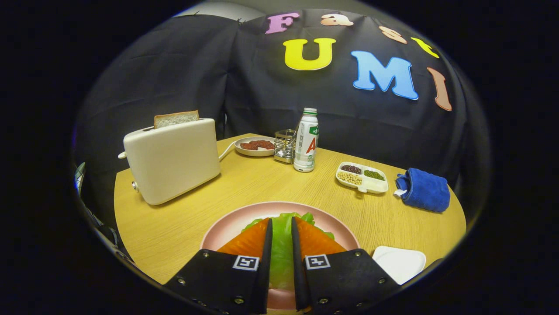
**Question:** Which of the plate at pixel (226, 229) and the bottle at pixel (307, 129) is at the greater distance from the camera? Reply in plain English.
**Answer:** Of the pair the plate at pixel (226, 229) and the bottle at pixel (307, 129), the one farther out is the bottle.

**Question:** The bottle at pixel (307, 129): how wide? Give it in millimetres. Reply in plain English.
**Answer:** From the image, the width of the bottle at pixel (307, 129) is estimated at 59 mm.

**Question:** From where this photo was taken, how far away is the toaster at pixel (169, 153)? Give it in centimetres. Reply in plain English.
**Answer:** From the lens, the toaster at pixel (169, 153) is about 21.0 cm away.

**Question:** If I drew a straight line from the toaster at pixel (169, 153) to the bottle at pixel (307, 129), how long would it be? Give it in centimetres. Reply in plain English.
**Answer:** In the real scene, the toaster at pixel (169, 153) and the bottle at pixel (307, 129) are separated by 33.6 cm, point to point.

